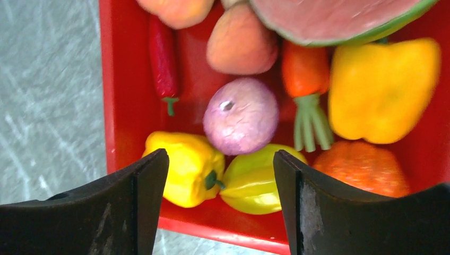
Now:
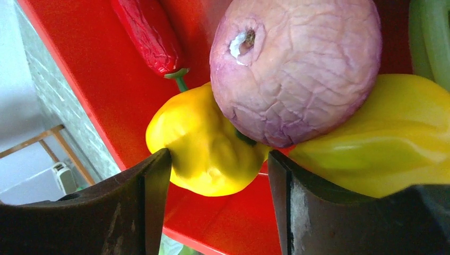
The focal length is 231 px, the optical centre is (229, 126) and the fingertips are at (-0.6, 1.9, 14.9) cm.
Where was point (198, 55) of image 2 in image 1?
[186, 94]
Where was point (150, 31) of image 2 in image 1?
[168, 70]
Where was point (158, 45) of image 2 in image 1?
[170, 79]
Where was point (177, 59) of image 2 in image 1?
[176, 91]
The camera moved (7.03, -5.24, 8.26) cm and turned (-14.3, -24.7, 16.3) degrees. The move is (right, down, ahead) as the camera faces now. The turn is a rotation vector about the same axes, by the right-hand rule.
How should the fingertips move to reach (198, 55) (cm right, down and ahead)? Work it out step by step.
Match in image 1: (186, 94)
Lens distortion: small
Corrected for the turn = (186, 94) rotated by (14.3, 24.7, -16.3) degrees = (270, 31)
Parallax in x = 270 - 198 = 72 px
Pixels from centre = 270 - 229 = 41 px
Depth = (focal length · move right - pixels from centre · move ahead) / parallax = (231 · 7.03 - 41 · 8.26) / 72 = (1623.93 - 338.66) / 72 = 1285.27 / 72 = 17.9 cm
Right of the camera = (x - centre x) · depth / focal length = (198 - 229) · 17.9 / 231 = -2.4 cm
Down from the camera = (y - centre y) · depth / focal length = (55 - 126) · 17.9 / 231 = -5.5 cm
From the fingertips = (right, down, depth) - fingertips = (-2.4, -5.5, 17.9) - (-0.6, 1.9, 14.9) = (-1.8, -7.4, 3.0) cm
Is that point where the fingertips would close? no
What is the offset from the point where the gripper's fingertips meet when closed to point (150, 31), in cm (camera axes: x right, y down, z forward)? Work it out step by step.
Match in image 1: (168, 70)
Lens distortion: small
Corrected for the turn = (168, 70) rotated by (14.3, 24.7, -16.3) degrees = (245, 14)
Parallax in x = 245 - 150 = 95 px
Pixels from centre = 245 - 229 = 16 px
Depth = (focal length · move right - pixels from centre · move ahead) / parallax = (231 · 7.03 - 16 · 8.26) / 95 = (1623.93 - 132.16) / 95 = 1491.77 / 95 = 15.7 cm
Right of the camera = (x - centre x) · depth / focal length = (150 - 229) · 15.7 / 231 = -5.4 cm
Down from the camera = (y - centre y) · depth / focal length = (31 - 126) · 15.7 / 231 = -6.5 cm
From the fingertips = (right, down, depth) - fingertips = (-5.4, -6.5, 15.7) - (-0.6, 1.9, 14.9) = (-4.8, -8.4, 0.8) cm
Is that point where the fingertips would close? no
